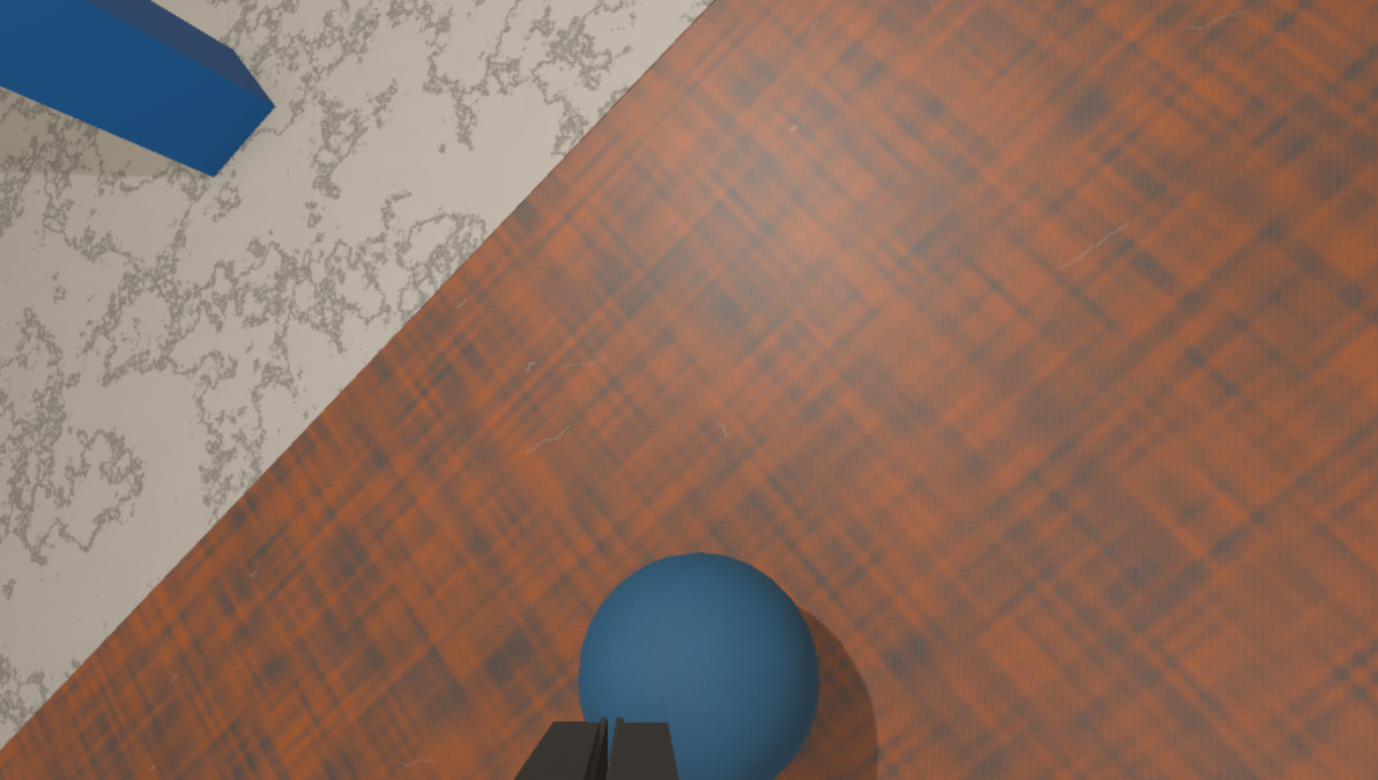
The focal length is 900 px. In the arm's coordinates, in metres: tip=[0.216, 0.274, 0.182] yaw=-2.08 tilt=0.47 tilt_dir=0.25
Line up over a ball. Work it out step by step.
Ball: at (704, 665)
Going straight down, the gripper lands at: (843, 622)
Gap right in the picture ≈ -0.019 m
Gap up in the picture ≈ -0.005 m
Picture right, in the arm's axes = (cos(yaw), sin(yaw)) = (cos(-2.08), sin(-2.08)) = (-0.487, -0.873)
Picture up, in the arm's axes = (-sin(yaw), cos(yaw)) = (0.873, -0.487)
Move = gap right × picture right + gap up × picture up = -0.019 × (-0.487, -0.873) + (-0.005) × (0.873, -0.487) = (0.005, 0.019) m
Target = tip + move = (0.216, 0.274) + (0.005, 0.019) = (0.221, 0.293) m
Length of the move = √(0.005² + 0.019²) = 0.01965 m
Lined up before moving (within 0.02 m)? 0.01965 < 0.02, so yes
